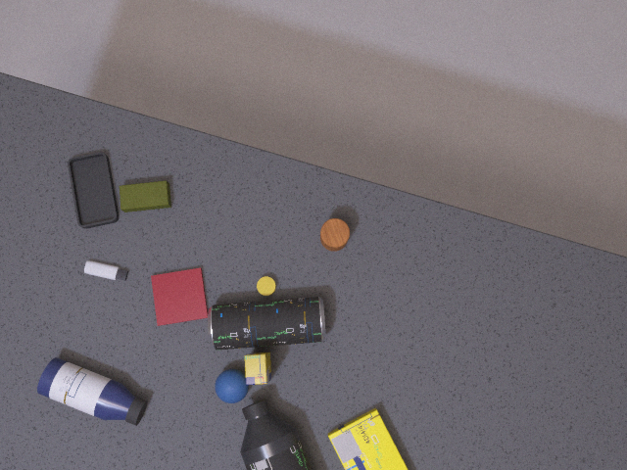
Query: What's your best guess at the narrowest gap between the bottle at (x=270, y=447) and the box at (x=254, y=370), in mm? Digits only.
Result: 20
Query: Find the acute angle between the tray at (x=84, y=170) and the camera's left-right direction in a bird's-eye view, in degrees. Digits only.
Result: 78
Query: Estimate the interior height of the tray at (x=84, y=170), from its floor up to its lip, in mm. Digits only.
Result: 10
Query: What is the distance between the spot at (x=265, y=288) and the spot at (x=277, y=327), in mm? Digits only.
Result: 65
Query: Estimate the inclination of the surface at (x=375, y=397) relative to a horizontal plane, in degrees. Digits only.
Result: 0
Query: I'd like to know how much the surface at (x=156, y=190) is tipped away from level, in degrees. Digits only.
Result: 0
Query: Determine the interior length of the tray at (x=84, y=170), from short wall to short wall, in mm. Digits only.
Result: 84
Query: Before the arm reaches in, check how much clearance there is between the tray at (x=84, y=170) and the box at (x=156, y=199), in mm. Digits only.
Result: 8
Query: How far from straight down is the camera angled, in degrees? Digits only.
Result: 8
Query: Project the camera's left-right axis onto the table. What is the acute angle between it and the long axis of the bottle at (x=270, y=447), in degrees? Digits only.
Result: 68
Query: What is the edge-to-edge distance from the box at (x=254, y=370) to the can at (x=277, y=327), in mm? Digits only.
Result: 7
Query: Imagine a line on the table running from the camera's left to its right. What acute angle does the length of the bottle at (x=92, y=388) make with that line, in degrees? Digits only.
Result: 21
